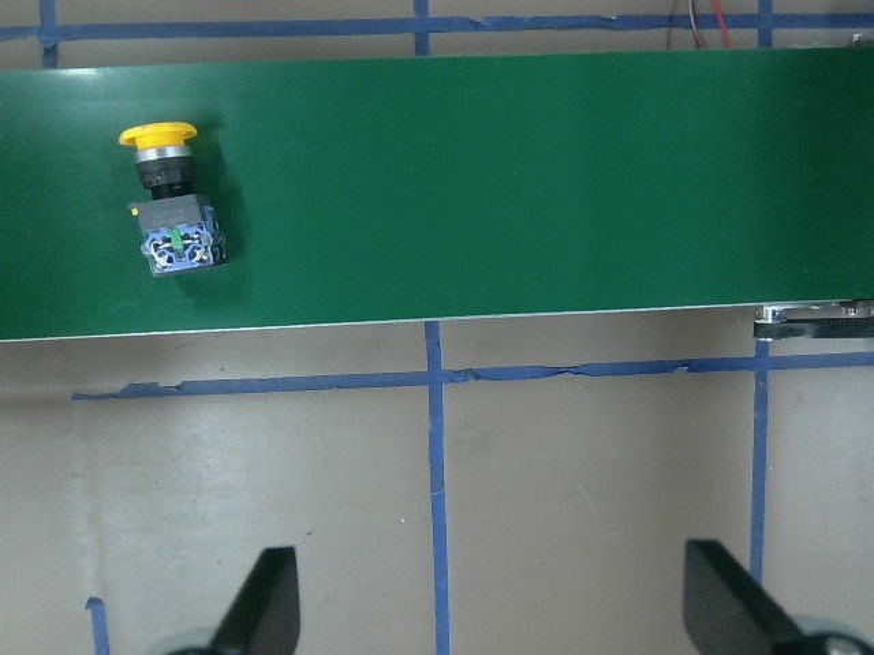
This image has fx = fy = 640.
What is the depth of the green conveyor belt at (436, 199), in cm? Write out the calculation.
Actual size ≈ 14.6 cm
Edges: (431, 59), (441, 315)
Apparent size = √((441 − 431)² + (315 − 59)²) = 256 px
Depth = focal length × actual size / apparent size = 640 × 14.6 / 256 = 36.5 cm
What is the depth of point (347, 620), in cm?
46.6
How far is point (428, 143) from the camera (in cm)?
36.6
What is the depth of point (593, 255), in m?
0.375
